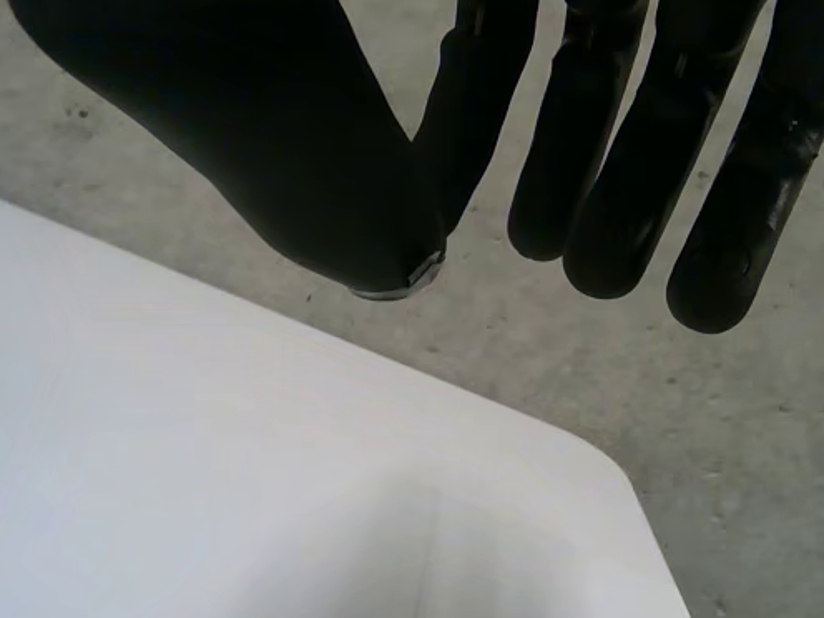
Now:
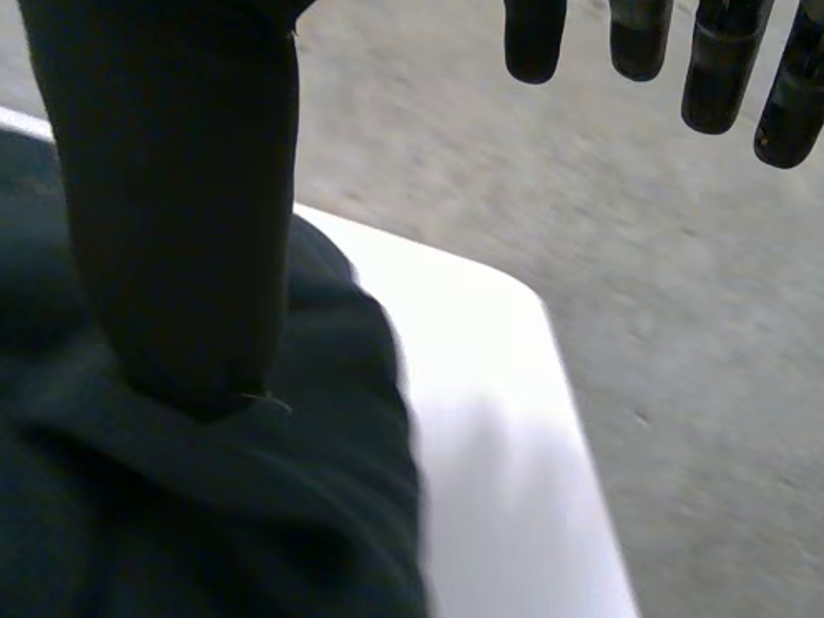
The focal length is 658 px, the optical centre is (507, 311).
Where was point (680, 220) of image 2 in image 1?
[773, 395]
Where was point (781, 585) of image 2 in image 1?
out of view
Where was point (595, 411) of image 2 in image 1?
hidden
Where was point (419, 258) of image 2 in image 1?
[498, 420]
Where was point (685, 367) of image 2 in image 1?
[771, 556]
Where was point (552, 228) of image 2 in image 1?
[636, 395]
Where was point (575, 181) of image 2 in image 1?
[664, 348]
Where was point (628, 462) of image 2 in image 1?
out of view
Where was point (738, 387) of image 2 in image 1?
out of view
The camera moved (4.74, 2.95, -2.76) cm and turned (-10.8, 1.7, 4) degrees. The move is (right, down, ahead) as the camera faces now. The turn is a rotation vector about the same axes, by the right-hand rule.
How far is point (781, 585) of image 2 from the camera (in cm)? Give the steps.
Same point in image 1: out of view, so can't triangulate
Estimated depth ≈ 68.4 cm
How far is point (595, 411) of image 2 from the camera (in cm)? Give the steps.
Same point in image 1: hidden, so can't triangulate
Estimated depth ≈ 59.1 cm
